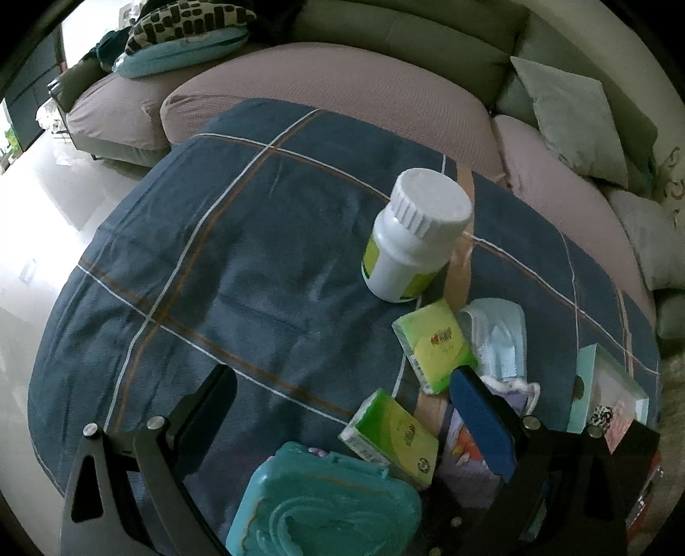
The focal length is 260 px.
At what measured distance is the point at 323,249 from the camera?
0.220 meters

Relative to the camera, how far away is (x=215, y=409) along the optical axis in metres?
0.086

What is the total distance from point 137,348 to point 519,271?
37.6 cm

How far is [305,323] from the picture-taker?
0.193m

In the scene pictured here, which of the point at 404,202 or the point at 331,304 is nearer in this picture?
the point at 404,202

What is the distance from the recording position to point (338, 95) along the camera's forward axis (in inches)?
14.28

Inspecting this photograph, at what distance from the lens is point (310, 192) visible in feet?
0.779

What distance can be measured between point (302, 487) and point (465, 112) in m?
0.670

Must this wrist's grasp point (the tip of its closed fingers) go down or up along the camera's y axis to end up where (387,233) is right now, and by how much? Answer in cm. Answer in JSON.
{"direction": "up", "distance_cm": 7.3}

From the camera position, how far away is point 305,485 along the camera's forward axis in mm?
85

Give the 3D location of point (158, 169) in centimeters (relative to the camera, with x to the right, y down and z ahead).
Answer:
(-20.9, -14.3, 22.2)

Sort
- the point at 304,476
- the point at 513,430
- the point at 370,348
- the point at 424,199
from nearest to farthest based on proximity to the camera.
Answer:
the point at 513,430 < the point at 304,476 < the point at 424,199 < the point at 370,348

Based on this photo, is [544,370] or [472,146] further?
[472,146]

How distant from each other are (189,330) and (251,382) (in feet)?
0.211

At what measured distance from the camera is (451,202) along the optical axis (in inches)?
5.46

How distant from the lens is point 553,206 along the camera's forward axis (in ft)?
1.201

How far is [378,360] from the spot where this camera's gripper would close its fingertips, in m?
0.069

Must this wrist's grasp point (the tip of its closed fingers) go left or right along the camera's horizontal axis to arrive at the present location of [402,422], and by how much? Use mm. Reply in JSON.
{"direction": "right", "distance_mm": 40}

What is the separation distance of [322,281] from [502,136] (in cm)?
67.9

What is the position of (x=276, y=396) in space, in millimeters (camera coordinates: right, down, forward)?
(-44, 70, 166)

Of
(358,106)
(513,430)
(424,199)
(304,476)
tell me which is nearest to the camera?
(513,430)

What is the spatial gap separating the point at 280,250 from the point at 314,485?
0.567ft

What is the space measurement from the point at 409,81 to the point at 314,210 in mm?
503

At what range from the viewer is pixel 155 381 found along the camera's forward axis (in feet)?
0.491

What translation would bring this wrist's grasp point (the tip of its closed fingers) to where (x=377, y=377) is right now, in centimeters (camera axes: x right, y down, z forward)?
(2.7, 2.7, 5.6)

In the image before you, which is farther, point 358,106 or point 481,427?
point 358,106

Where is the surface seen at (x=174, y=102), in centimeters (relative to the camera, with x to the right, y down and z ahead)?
(-37.6, -43.2, 38.3)
